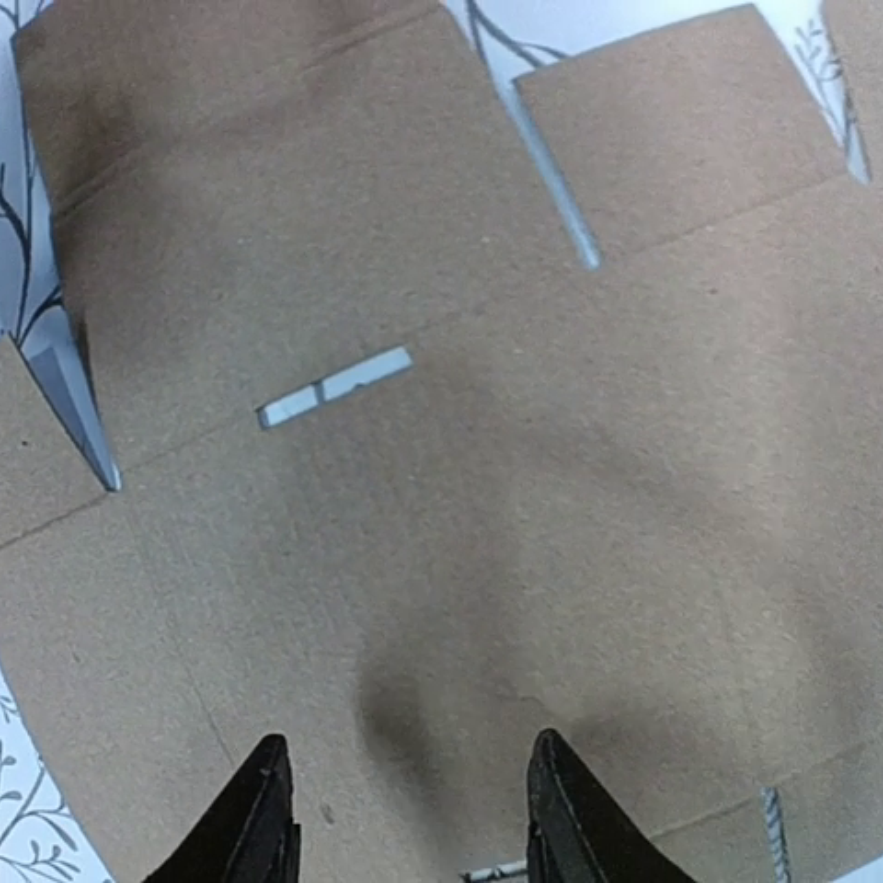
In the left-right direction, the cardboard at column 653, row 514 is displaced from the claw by 4.3 centimetres to the right.
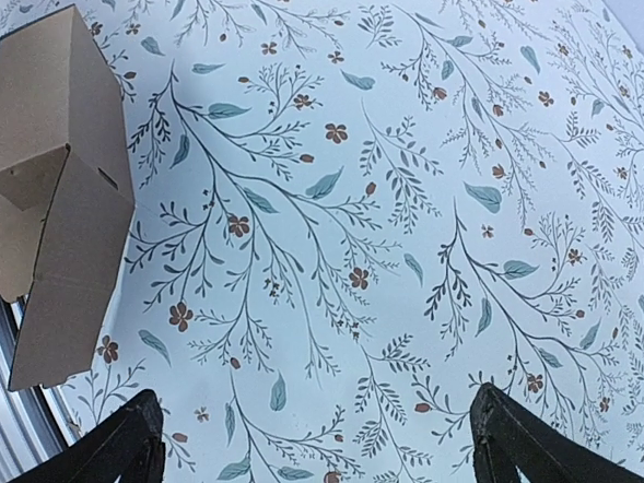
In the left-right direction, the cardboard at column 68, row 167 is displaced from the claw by 11.7 centimetres to the left.
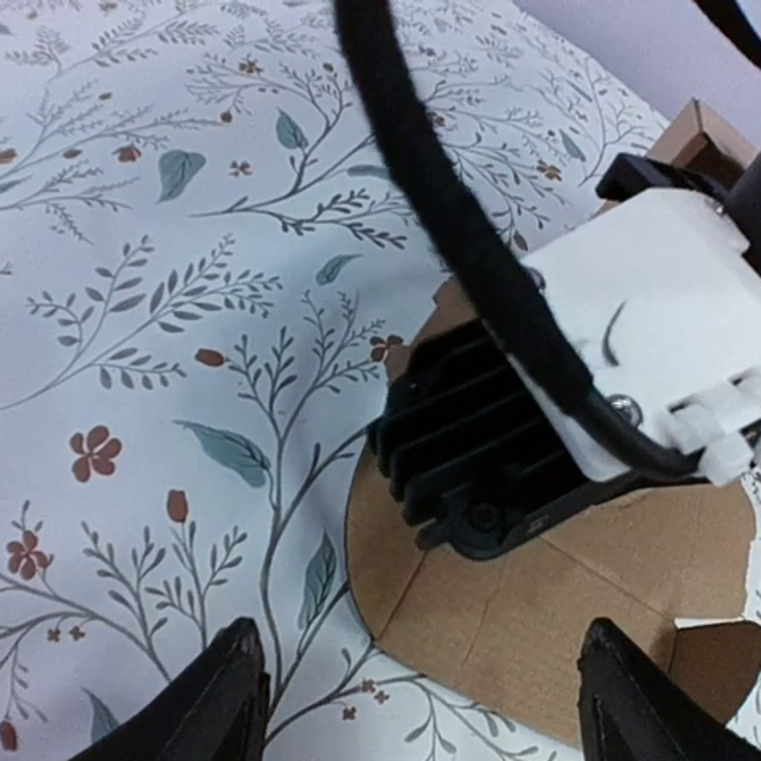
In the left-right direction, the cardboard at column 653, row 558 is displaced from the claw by 9.0 centimetres to the right.
